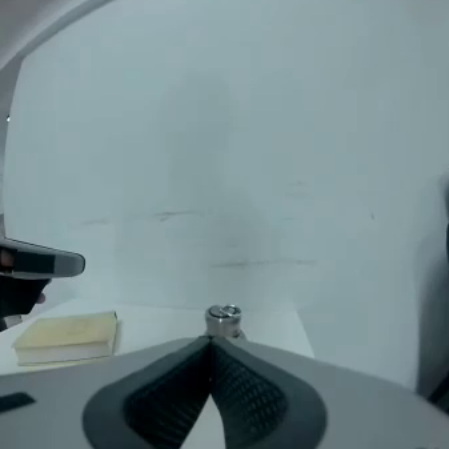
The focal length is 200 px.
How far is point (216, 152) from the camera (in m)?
0.537
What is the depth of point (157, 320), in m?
0.539
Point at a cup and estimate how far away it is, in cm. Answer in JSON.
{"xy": [224, 320], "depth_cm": 27.2}
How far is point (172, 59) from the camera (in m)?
0.534
